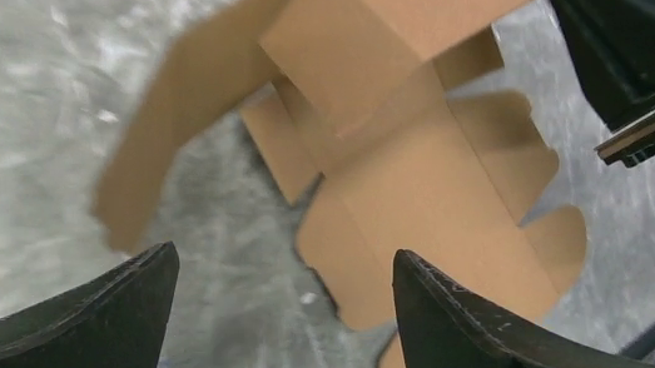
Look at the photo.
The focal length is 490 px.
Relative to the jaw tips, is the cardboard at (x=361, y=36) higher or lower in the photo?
higher
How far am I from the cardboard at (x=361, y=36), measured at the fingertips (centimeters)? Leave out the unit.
7.9
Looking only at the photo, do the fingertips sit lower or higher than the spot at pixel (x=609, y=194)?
lower
